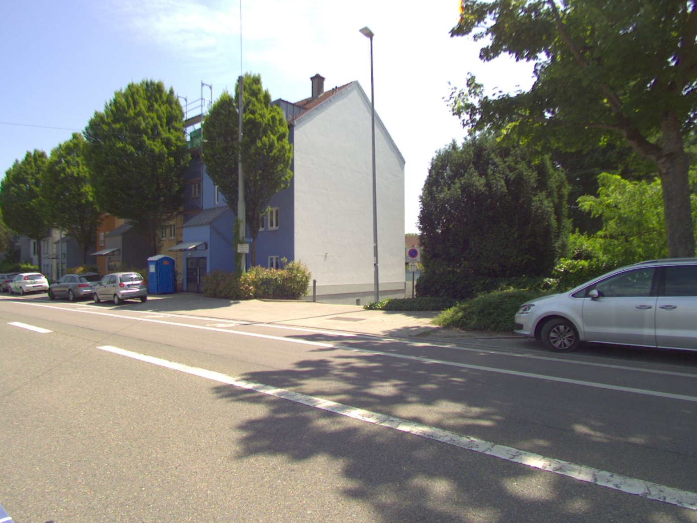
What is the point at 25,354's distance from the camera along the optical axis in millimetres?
7423

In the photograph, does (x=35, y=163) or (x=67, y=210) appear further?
(x=35, y=163)

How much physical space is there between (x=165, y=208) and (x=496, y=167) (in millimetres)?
21004

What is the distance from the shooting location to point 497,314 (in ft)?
37.5

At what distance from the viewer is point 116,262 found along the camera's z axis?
32095 mm

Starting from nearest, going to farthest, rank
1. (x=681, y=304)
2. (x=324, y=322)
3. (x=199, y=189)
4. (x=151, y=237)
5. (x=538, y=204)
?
(x=681, y=304), (x=324, y=322), (x=538, y=204), (x=151, y=237), (x=199, y=189)

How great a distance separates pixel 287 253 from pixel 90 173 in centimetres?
1456

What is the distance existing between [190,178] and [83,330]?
2196cm

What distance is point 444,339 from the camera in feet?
33.2

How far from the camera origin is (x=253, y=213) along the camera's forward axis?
22686mm

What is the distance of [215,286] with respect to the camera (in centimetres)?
2195

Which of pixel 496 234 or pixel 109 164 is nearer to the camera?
pixel 496 234

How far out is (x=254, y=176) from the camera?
20.6 meters

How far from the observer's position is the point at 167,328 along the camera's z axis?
37.6 feet

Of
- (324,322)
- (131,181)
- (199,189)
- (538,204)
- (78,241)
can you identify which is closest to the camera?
(324,322)

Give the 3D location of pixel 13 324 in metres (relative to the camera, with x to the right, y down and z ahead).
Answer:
(-9.06, 1.66, 11.39)

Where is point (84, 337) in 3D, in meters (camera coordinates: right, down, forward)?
(-5.67, 1.59, 9.17)

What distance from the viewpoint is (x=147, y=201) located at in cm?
2756

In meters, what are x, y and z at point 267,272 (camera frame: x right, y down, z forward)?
(-4.15, 0.55, 22.40)

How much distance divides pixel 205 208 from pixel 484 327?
2098 cm

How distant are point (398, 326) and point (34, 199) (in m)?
42.1

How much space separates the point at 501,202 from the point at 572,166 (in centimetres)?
1425

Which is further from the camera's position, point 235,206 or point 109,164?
point 109,164
